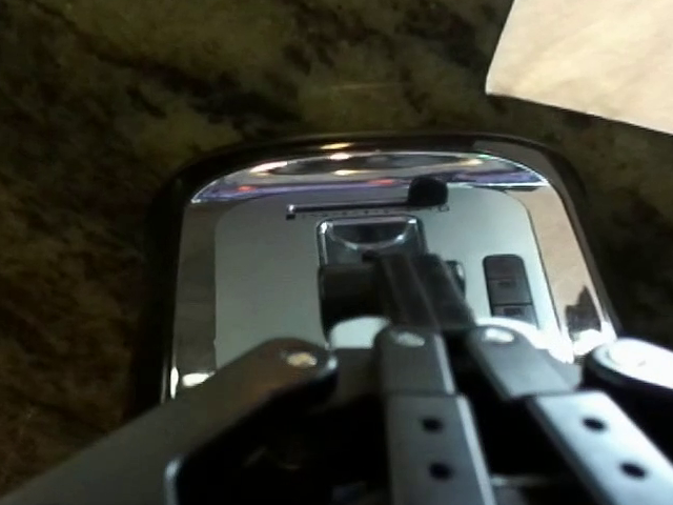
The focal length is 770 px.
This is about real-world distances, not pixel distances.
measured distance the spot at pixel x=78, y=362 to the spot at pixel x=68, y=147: 119 mm
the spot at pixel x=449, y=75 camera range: 306 mm
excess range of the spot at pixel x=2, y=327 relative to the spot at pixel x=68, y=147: 49 mm
